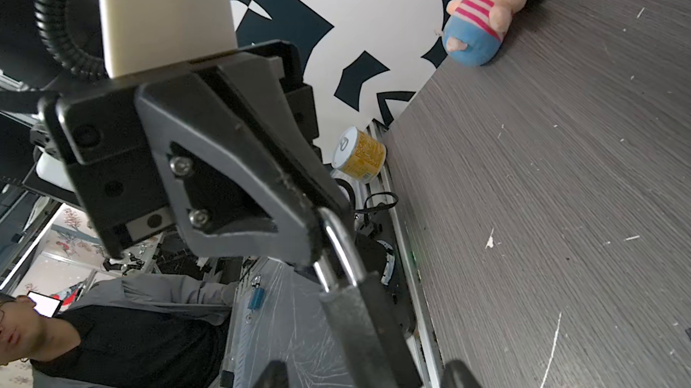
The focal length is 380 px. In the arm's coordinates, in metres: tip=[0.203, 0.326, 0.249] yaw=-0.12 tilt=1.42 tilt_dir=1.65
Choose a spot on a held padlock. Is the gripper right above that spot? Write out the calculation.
Held padlock: at (370, 335)
Spot straight below the gripper: (364, 379)
Error right in the picture ≈ 0.008 m
Error up in the picture ≈ 0.007 m
Picture right, in the arm's axes = (cos(yaw), sin(yaw)) = (cos(-0.12), sin(-0.12)) = (0.993, -0.120)
Picture up, in the arm's axes = (-sin(yaw), cos(yaw)) = (0.120, 0.993)
Move = error right * picture right + error up * picture up = 0.008 * (0.993, -0.120) + 0.007 * (0.120, 0.993) = (0.009, 0.006) m
Target = tip + move = (0.203, 0.326) + (0.009, 0.006) = (0.212, 0.332) m
Distance to move = sqrt(0.009^2 + 0.006^2) = 0.011 m
Lined up (within 0.02 m)? 0.011 < 0.02, so yes
